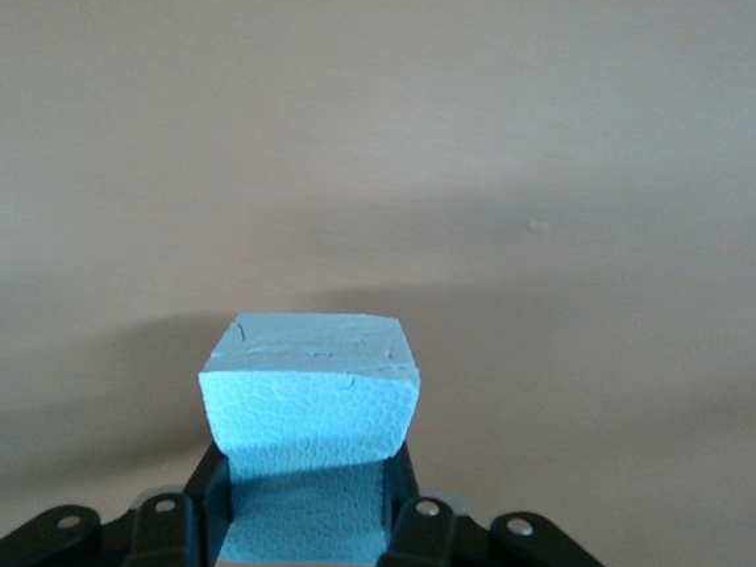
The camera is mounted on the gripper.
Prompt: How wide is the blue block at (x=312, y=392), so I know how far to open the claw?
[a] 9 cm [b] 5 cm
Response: [b] 5 cm

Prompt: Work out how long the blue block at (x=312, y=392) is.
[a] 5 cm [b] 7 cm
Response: [b] 7 cm

